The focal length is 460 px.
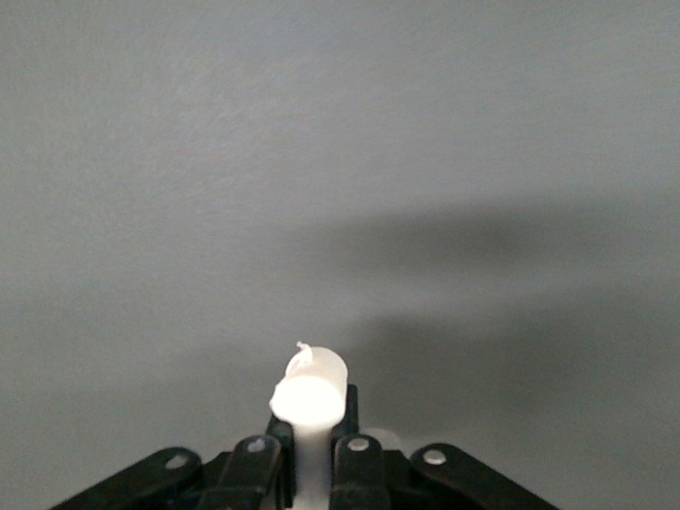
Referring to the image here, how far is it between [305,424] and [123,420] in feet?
0.526

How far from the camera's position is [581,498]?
236 millimetres

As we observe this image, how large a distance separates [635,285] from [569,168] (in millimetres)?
66

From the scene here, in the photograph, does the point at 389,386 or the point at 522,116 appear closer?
the point at 522,116

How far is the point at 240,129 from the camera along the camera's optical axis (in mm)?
213

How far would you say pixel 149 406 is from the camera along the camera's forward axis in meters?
0.240

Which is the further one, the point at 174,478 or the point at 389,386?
the point at 389,386

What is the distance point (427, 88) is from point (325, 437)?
0.506 feet

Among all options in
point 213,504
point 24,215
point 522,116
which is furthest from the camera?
point 24,215

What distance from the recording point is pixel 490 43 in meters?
0.201

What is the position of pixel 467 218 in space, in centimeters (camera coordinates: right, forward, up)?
(6.0, 21.5, 1.7)

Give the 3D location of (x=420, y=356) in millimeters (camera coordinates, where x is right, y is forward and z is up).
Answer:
(40, 228, -51)

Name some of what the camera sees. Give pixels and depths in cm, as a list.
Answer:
- bun [309, 393]: 12.9 cm

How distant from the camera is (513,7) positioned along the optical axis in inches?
7.79

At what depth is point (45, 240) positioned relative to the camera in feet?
0.746

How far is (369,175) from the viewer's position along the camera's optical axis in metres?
0.214

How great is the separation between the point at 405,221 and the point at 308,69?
0.082 m

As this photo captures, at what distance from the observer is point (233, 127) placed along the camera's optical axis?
0.213 meters
